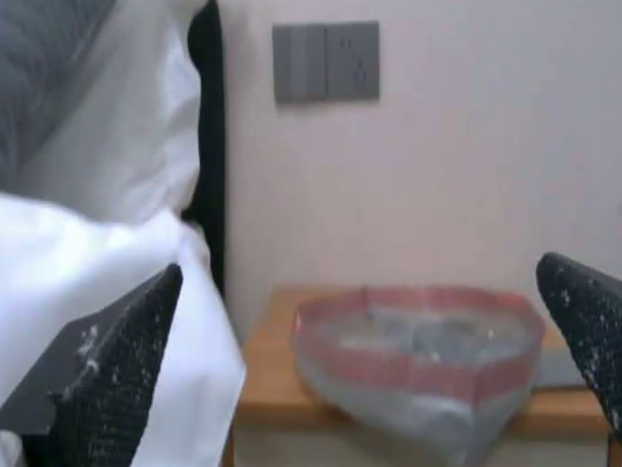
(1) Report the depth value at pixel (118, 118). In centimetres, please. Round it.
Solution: That's 54 cm.
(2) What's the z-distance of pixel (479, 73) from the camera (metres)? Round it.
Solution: Looks like 0.68 m.
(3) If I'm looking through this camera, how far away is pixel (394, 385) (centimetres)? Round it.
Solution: It's 37 cm away.
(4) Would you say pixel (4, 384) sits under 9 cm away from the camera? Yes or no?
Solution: No.
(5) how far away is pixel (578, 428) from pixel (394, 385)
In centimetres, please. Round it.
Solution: I get 18 cm.
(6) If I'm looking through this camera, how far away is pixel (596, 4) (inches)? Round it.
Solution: The camera is 25 in from pixel (596, 4).
